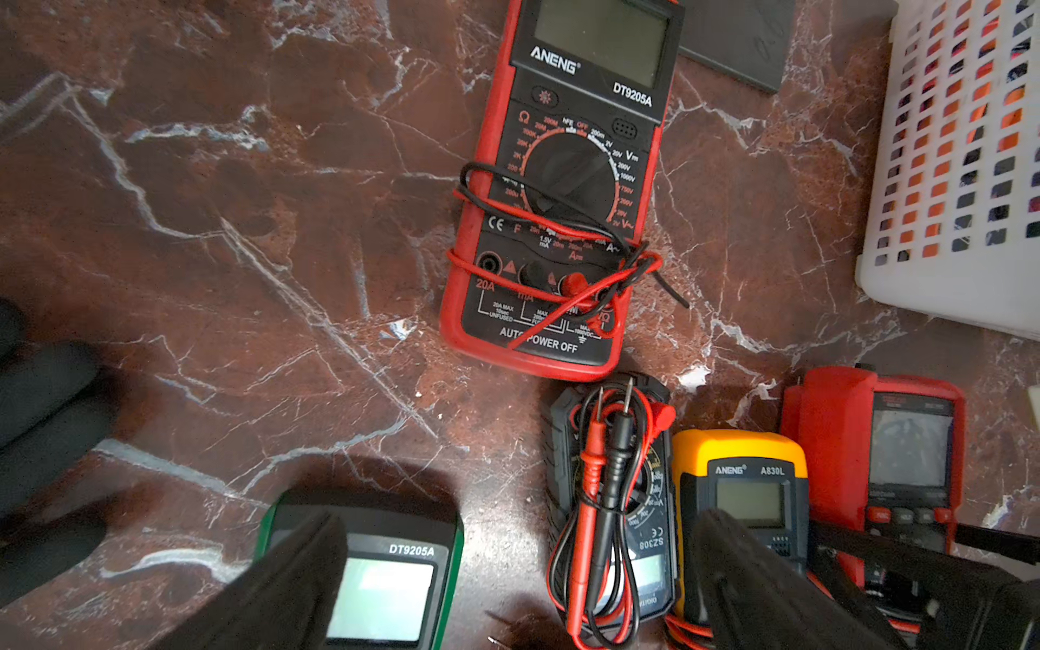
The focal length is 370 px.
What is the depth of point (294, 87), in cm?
17.3
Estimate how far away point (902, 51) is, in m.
0.23
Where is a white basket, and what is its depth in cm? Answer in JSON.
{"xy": [948, 260], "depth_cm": 18.4}
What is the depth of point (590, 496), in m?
0.16
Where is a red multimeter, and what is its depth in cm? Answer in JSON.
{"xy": [879, 429], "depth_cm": 19.2}
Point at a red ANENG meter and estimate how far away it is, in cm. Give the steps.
Pixel: (550, 258)
Opposite edges: (463, 169), (650, 194)
Apparent size = √((650 - 463)² + (194 - 169)²) = 189 px
Physical size ≈ 9.0 cm
Distance = focal length × physical size / apparent size = 370 × 9.0 / 189 = 17.6 cm
